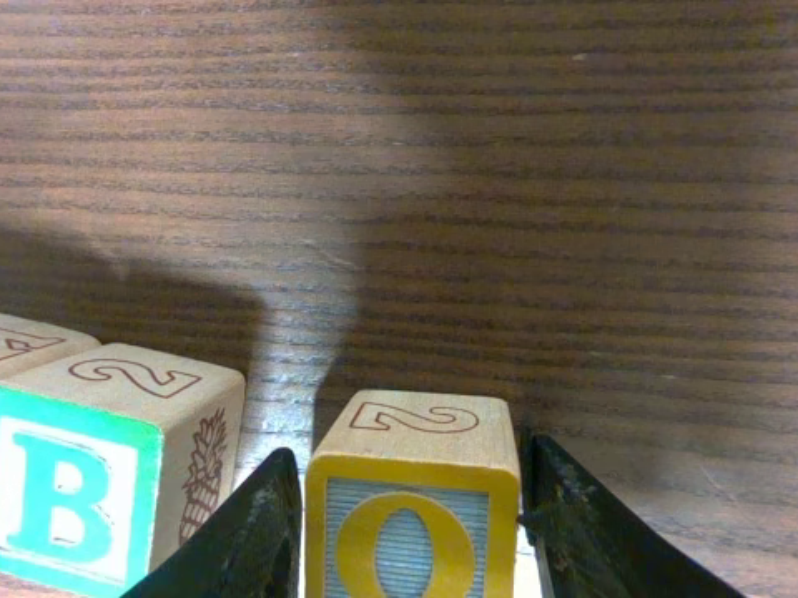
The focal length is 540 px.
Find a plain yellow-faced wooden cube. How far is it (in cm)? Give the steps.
Location: (413, 470)
Edges: (306, 494), (517, 494)
Size in pixels = 517 - 306 = 211 px
Real size ≈ 2.9 cm
Depth = focal length * real size / size in pixels = 540 * 2.9 / 211 = 7.4 cm
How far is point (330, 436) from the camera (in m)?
0.08
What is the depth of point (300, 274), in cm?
10.3
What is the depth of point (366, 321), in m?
0.10
